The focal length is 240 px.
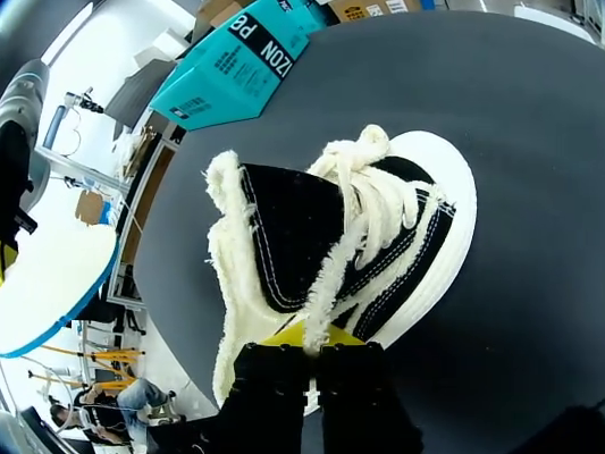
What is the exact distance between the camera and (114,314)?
1.879 m

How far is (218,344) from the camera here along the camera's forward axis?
0.850 ft

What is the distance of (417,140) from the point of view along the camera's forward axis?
0.186 meters

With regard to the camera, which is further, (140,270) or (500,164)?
(140,270)

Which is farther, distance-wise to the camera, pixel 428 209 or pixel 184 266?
pixel 184 266

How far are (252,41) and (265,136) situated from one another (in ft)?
0.588

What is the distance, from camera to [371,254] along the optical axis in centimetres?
15.7

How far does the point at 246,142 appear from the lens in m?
0.366

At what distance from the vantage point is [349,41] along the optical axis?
1.055ft

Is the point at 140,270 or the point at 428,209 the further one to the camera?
the point at 140,270

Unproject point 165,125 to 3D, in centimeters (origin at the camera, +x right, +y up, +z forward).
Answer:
(-100.6, 73.9, 142.1)

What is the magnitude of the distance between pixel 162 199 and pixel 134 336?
2.936m

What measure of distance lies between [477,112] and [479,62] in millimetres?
95

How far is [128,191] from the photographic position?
100.6 cm

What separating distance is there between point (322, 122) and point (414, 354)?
0.271 metres

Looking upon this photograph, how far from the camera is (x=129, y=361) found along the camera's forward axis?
213.7 cm

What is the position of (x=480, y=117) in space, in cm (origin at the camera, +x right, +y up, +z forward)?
(17.2, 10.7, 16.5)
